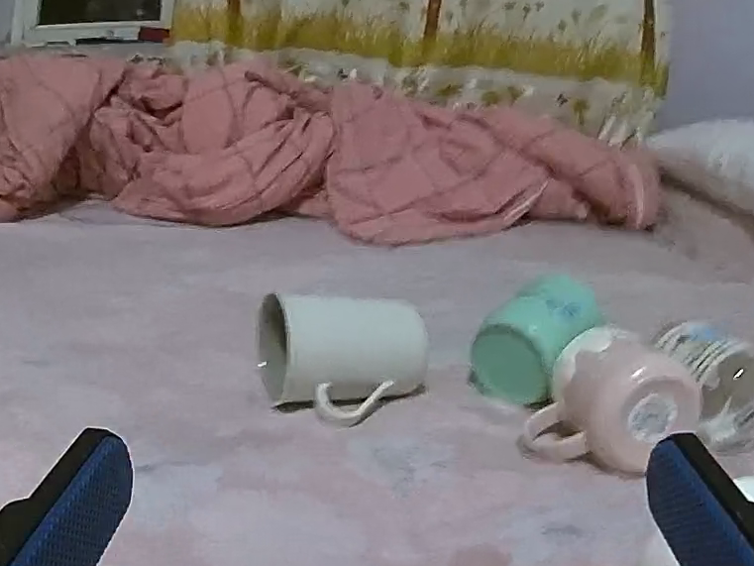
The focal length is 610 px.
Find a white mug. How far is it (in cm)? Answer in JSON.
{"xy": [345, 355], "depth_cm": 41.5}
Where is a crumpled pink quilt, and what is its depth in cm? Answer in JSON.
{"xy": [270, 152], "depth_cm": 104.1}
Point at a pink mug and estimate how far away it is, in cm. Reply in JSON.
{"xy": [627, 399], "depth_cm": 34.6}
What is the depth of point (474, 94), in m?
1.365
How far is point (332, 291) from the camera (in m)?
0.697
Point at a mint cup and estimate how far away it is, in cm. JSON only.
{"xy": [533, 340], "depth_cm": 43.9}
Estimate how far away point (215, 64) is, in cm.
128.5
